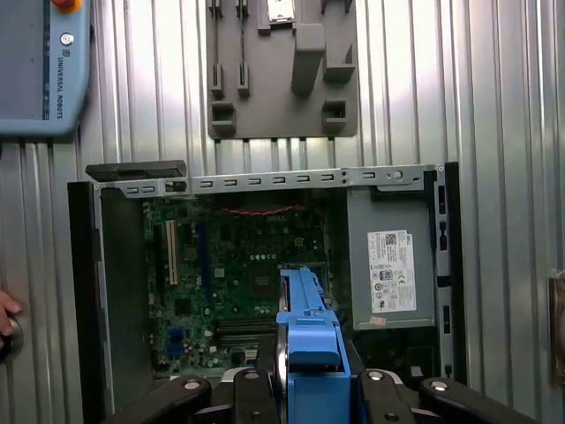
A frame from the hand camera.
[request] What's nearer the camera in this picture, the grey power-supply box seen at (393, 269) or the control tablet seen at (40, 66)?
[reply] The grey power-supply box.
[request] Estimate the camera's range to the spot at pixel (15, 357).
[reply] 49.8 centimeters.
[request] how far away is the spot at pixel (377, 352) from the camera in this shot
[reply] 48.3 centimeters.
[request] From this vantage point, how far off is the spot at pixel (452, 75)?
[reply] 49.0 centimeters.
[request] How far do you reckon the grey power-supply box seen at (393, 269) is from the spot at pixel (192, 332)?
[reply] 29.1 centimeters.
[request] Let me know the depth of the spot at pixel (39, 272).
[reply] 49.6 centimeters.
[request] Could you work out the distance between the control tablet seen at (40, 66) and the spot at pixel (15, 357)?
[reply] 40.9 centimeters.
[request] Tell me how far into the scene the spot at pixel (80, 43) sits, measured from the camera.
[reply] 45.4 centimeters.
